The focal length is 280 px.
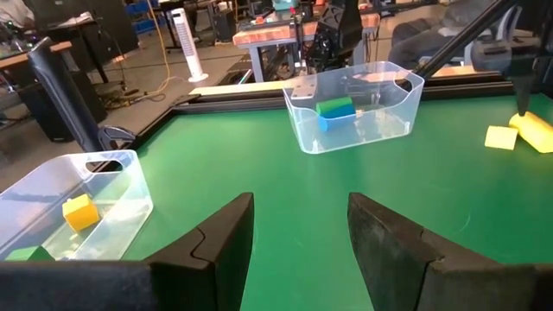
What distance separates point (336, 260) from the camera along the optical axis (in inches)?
10.52

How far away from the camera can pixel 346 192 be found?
0.346 m

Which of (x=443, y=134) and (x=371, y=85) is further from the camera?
(x=371, y=85)

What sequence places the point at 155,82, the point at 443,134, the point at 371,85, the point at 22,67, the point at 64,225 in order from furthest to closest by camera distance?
the point at 155,82 > the point at 22,67 > the point at 371,85 > the point at 443,134 > the point at 64,225

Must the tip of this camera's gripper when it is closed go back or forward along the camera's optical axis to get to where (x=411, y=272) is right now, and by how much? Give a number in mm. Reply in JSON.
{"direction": "back", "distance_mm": 44}

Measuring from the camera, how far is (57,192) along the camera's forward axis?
374 millimetres

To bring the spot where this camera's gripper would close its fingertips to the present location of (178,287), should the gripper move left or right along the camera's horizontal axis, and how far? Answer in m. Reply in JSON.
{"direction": "left", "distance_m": 0.025}

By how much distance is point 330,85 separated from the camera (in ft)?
1.750

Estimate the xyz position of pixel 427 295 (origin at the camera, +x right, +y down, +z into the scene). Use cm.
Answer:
(3.2, 3.0, 6.0)

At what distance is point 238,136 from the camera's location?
515mm

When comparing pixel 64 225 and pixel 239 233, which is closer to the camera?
pixel 239 233

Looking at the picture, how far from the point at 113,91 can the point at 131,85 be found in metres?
0.380

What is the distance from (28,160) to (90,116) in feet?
5.353

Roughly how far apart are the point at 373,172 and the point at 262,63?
142.5 centimetres

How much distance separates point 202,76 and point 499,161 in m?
3.935

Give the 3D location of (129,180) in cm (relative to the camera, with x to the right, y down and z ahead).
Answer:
(-20.2, 3.1, 37.6)

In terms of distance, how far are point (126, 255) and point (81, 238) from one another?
0.279 feet

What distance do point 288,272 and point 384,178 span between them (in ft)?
0.573

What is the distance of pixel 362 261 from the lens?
0.302ft

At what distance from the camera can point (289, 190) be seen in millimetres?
365

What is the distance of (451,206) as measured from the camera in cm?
30.0

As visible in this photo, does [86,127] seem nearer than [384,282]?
No

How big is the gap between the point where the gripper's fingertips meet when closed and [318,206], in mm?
229

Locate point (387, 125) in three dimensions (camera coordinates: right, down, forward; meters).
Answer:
(0.162, -0.048, 0.415)

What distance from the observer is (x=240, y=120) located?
57.3 centimetres

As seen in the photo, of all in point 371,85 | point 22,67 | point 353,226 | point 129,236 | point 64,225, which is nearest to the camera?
point 353,226

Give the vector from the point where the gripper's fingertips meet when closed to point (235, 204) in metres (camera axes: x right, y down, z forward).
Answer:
(-0.024, -0.004, -0.016)
